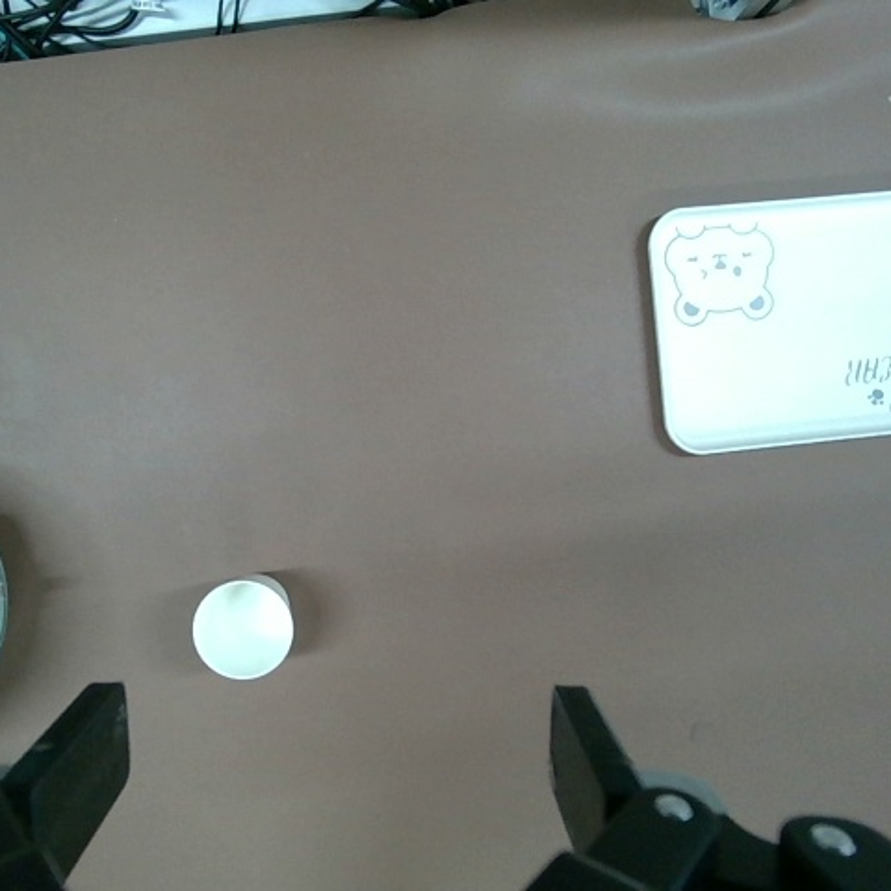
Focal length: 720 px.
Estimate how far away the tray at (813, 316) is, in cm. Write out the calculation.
True span ≈ 21.9 cm
Edges: (808, 199), (828, 438)
Span in the image = sqrt((828 - 808)^2 + (438 - 199)^2) = 240 px
Distance from the camera = focal length * true span / span in the image = 720 * 21.9 / 240 = 65.7 cm
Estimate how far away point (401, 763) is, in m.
0.646
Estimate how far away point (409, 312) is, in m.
0.639
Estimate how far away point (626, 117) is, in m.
0.645
